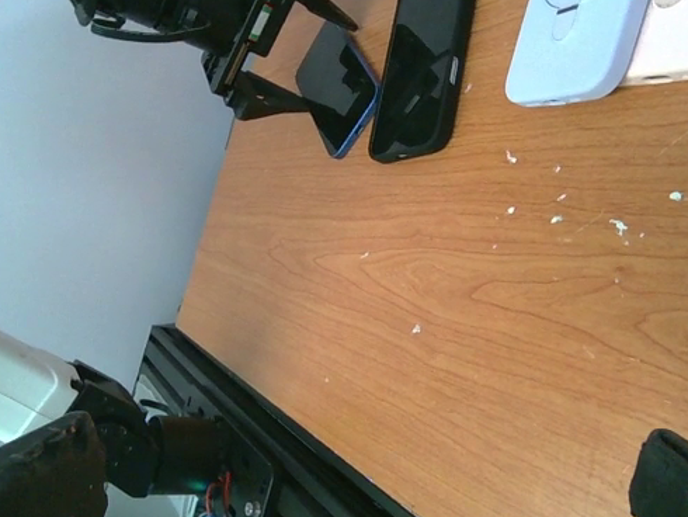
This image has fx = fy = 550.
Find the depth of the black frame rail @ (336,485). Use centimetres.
36.3
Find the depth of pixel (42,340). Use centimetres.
68.3
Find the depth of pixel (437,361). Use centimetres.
31.2
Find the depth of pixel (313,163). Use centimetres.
49.0
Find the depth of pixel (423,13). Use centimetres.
38.6
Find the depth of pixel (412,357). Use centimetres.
33.0
